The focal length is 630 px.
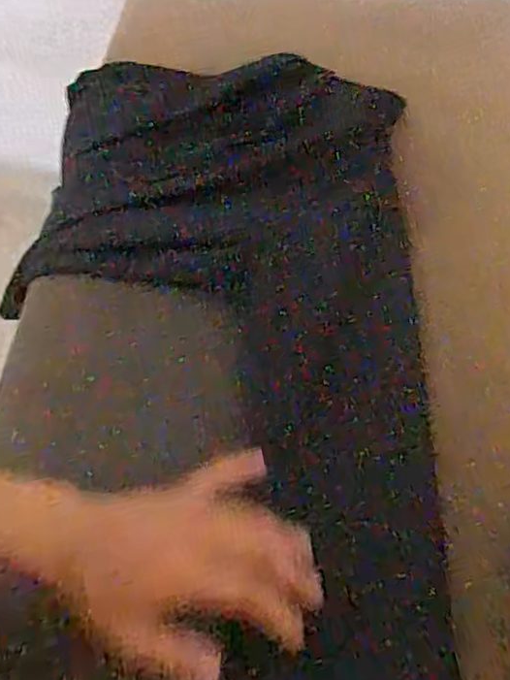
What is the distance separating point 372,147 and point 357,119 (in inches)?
1.45

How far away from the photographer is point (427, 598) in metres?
0.47

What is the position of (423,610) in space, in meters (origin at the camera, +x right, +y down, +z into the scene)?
(0.119, 0.178, 0.466)

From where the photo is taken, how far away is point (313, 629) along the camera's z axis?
459mm

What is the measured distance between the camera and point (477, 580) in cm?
47.0

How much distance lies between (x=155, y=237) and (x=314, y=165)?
18.5cm

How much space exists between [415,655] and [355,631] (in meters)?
0.04

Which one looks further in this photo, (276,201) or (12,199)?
(12,199)

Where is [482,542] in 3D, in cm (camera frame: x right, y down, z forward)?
(17.0, 14.4, 48.5)

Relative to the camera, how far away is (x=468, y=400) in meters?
0.85

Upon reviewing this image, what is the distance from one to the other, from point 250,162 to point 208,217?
76mm

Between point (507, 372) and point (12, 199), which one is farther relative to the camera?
point (12, 199)

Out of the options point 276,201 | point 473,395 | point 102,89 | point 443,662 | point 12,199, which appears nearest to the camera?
point 443,662

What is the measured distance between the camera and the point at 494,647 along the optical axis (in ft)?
1.45

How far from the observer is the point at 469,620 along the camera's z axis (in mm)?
458

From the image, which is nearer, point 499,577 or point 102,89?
point 499,577

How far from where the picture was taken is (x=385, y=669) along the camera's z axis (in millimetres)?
448

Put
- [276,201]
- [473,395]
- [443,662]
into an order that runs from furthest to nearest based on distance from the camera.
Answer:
[473,395] > [276,201] > [443,662]

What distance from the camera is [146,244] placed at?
2.203 ft

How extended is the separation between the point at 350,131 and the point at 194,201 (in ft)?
0.62

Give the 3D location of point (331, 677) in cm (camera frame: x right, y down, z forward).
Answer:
(5.3, 20.5, 44.7)

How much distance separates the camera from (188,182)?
67.4 centimetres

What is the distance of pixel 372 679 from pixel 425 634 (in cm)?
4.4
